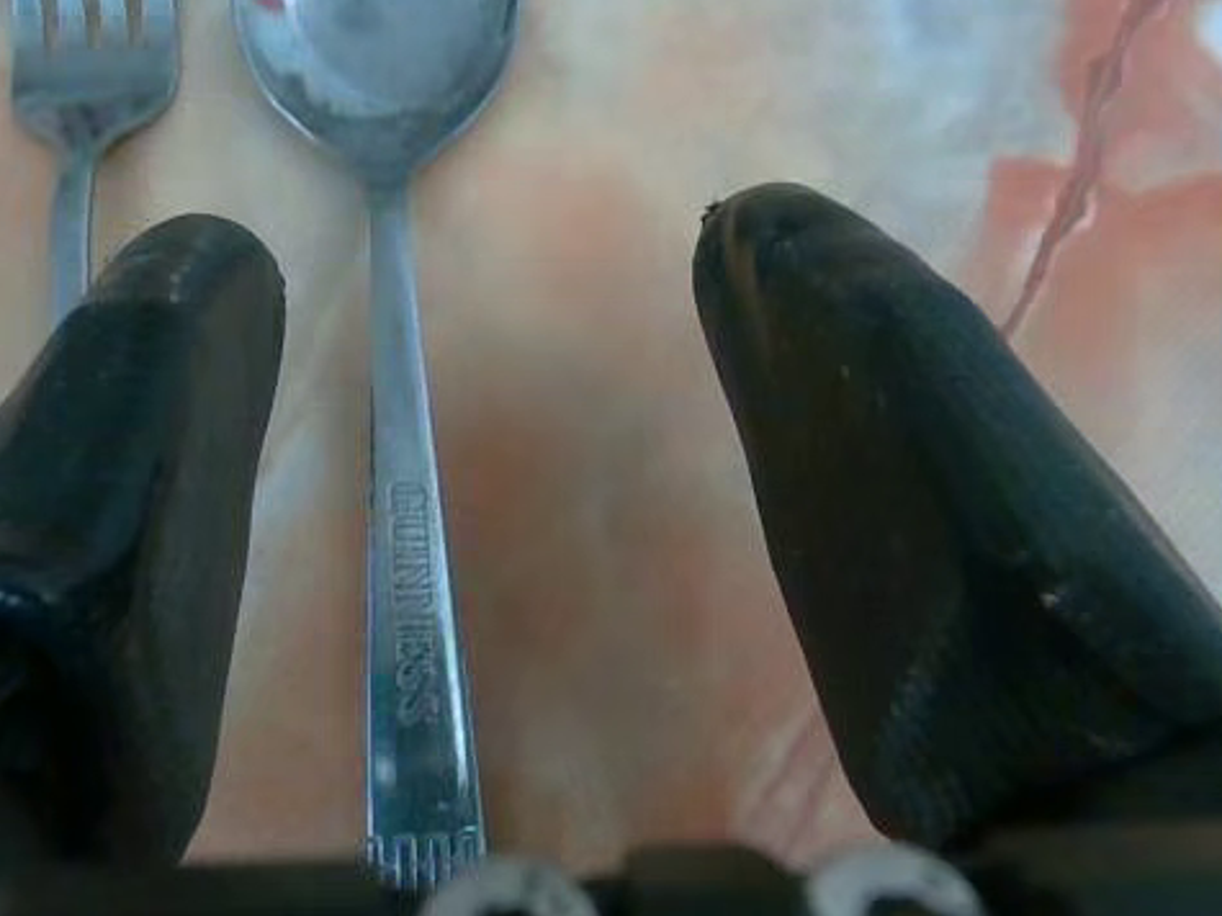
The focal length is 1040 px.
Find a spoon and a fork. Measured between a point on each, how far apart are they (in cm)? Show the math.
Spoon: pixel (384, 181), depth ~ 14.4 cm
Fork: pixel (78, 50), depth ~ 15.1 cm
Offset across the image ~ 5.0 cm
Depth offset = 15.1 - 14.4 = 0.7 cm
Total distance = sqrt(offset across the image**2 + depth offset**2) = sqrt(5.0**2 + 0.7**2) = 5.0 cm
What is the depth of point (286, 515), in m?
0.12
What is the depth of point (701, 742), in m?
0.11
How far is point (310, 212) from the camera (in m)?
0.14
